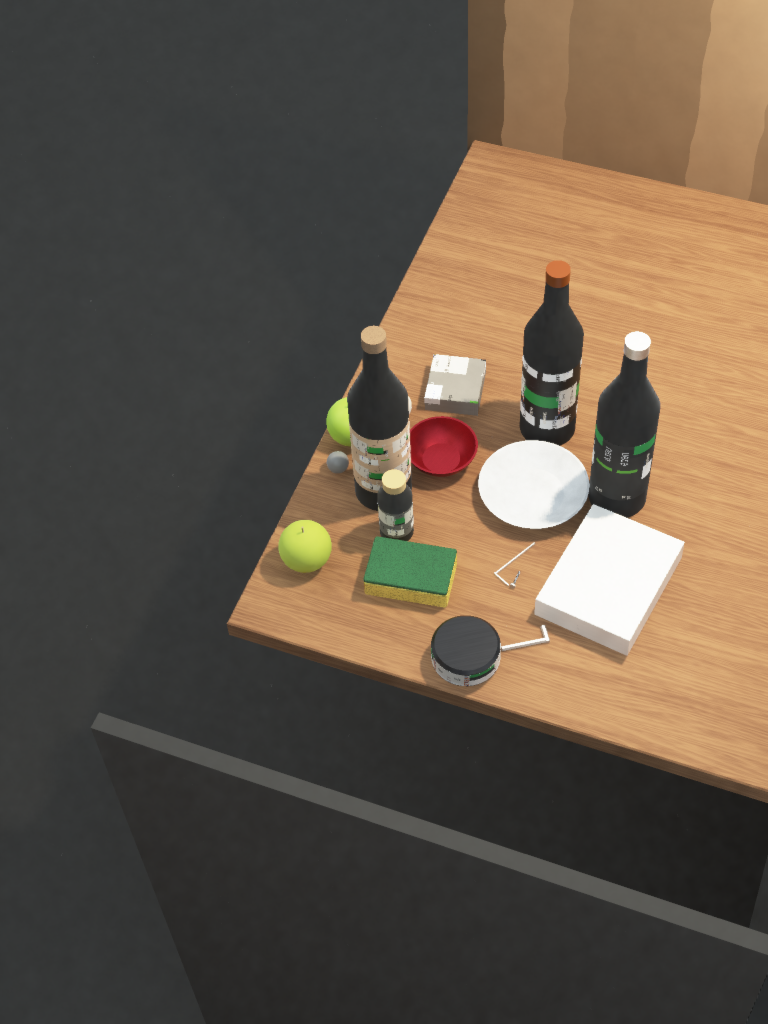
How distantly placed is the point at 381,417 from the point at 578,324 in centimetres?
28.3

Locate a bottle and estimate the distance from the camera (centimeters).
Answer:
(395, 507), 201.0 centimeters

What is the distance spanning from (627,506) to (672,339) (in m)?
0.325

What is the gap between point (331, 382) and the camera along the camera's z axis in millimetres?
3486

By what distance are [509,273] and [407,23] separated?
6.842 feet

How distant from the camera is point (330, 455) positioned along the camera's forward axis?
213.2 centimetres

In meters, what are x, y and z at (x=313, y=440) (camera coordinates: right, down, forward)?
(-0.150, -0.152, 3.392)

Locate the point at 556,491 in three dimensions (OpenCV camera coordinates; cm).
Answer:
(22.8, -2.7, 211.0)

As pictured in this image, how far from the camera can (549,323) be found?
6.522 feet

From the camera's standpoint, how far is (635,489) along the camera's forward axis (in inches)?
80.27

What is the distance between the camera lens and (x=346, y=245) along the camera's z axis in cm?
373.4

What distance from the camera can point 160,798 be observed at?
1795 mm

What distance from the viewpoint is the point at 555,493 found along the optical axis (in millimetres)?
2108

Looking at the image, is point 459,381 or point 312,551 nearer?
point 312,551

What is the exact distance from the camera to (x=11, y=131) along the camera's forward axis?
13.186ft

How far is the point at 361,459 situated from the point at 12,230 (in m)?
2.063

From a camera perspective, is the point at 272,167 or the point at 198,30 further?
the point at 198,30

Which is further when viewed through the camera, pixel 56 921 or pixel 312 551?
pixel 56 921
